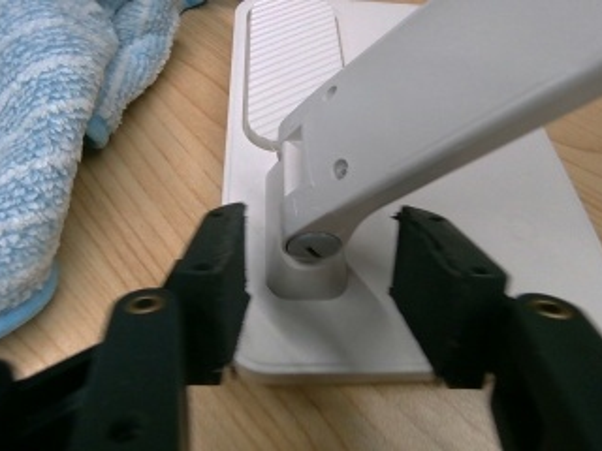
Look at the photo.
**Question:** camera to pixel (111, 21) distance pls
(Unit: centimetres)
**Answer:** 15.4 cm

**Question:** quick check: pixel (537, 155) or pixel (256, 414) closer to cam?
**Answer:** pixel (256, 414)

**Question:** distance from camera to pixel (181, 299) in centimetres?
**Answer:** 7.0 cm

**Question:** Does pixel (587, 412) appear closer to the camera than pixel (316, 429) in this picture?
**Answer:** yes

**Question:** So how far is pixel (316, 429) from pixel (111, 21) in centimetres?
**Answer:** 16.1 cm

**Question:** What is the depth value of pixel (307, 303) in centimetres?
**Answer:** 11.6 cm

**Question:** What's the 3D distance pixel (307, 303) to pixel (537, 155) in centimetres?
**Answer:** 10.1 cm

